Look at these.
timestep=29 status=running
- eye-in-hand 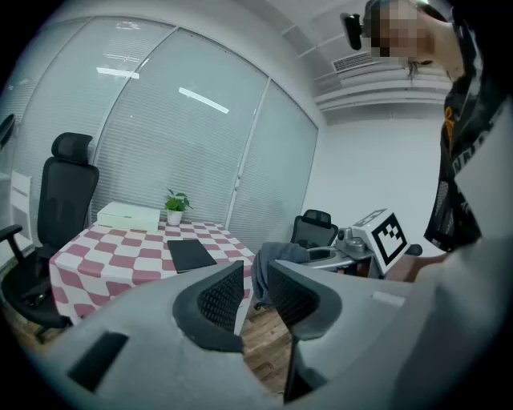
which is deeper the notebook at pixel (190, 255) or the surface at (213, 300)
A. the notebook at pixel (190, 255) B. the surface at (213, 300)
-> A
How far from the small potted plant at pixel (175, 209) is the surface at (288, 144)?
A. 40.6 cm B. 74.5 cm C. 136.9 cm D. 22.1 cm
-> C
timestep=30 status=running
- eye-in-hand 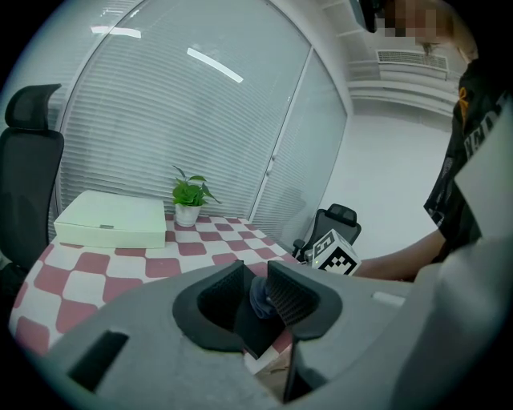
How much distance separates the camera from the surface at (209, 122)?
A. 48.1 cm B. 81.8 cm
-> A
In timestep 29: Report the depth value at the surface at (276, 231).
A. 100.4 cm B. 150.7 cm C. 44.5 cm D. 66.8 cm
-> B
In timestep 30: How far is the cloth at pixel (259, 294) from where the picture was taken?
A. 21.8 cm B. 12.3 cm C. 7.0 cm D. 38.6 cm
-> A
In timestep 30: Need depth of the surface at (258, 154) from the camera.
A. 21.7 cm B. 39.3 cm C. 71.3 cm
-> C
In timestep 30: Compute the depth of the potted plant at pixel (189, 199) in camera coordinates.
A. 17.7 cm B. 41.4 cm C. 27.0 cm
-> B
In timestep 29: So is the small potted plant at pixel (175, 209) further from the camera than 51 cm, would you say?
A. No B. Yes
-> B
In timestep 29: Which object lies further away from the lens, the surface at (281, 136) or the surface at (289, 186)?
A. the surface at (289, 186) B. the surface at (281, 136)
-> A
